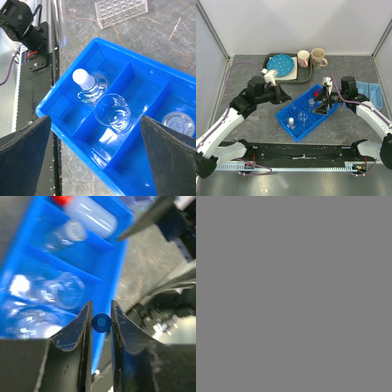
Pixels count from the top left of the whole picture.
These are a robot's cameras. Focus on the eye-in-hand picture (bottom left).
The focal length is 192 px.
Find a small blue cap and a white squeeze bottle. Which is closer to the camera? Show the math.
Small blue cap: pixel (101, 322), depth ≈ 12.5 cm
White squeeze bottle: pixel (89, 211), depth ≈ 38.7 cm
Depths: 12.5 < 38.7
Closer: small blue cap
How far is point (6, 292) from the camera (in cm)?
27.7
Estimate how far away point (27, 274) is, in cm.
35.0
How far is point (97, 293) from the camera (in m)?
0.403
